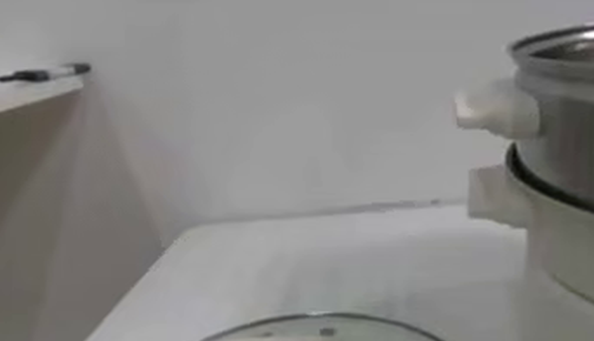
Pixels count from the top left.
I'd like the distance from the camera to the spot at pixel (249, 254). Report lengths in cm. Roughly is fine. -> Depth: 65 centimeters.
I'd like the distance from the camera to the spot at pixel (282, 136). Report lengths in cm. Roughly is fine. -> Depth: 73 centimeters.
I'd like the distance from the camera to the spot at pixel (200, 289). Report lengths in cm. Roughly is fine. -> Depth: 59 centimeters.
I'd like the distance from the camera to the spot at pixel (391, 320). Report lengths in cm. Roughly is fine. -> Depth: 46 centimeters.
